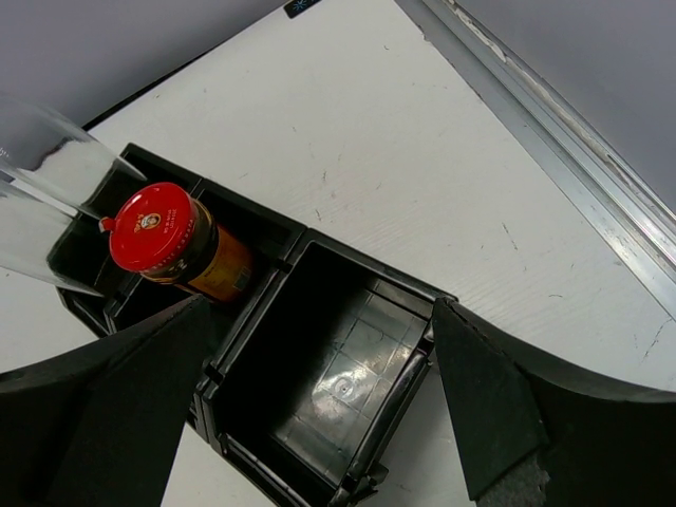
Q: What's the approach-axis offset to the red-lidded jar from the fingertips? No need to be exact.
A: 94 millimeters
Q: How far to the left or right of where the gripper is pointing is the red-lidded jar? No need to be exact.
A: left by 104 millimeters
